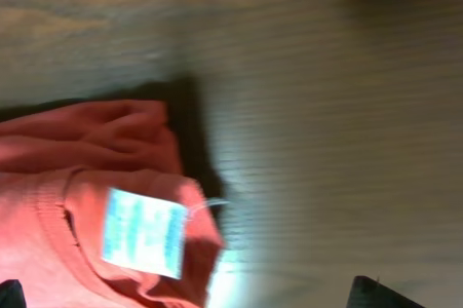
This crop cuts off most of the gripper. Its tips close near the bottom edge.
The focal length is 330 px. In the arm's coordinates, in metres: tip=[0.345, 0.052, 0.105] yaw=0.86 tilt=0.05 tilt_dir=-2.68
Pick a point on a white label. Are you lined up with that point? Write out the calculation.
White label: pixel (144, 220)
Spot straight below the gripper: (189, 217)
Error right in the image ≈ -0.019 m
Error up in the image ≈ -0.001 m
Image right, in the arm's axes = (cos(yaw), sin(yaw)) = (cos(0.86), sin(0.86)) = (0.652, 0.758)
Image up, in the arm's axes = (-sin(yaw), cos(yaw)) = (-0.758, 0.652)
Move = error right × image right + error up × image up = -0.019 × (0.652, 0.758) + (-0.001) × (-0.758, 0.652) = (-0.012, -0.015) m
New position = tip + move = (0.345, 0.052) + (-0.012, -0.015) = (0.333, 0.037) m
Distance to move = √((-0.012)² + (-0.015)²) = 0.019 m
Lined up (within 0.02 m)? 0.019 < 0.02, so yes
